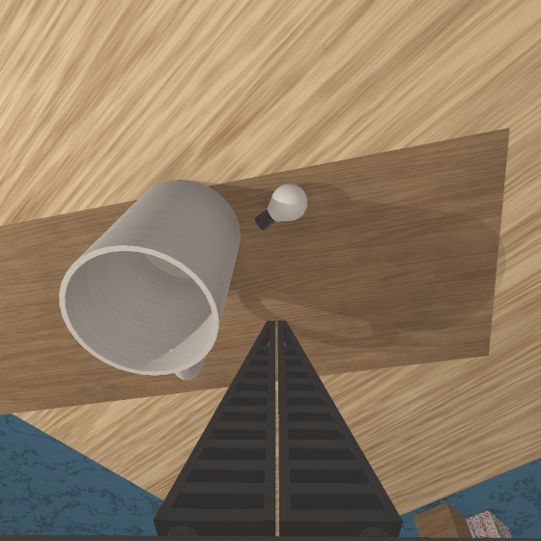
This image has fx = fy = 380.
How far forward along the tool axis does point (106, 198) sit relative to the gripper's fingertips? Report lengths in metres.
0.158

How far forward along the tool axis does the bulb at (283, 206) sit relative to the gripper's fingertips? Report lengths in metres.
0.129

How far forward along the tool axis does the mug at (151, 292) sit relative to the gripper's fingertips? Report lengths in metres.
0.121

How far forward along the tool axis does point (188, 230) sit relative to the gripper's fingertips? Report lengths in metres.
0.079

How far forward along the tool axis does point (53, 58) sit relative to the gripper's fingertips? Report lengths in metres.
0.158

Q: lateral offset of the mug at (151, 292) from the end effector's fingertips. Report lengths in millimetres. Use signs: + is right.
-93

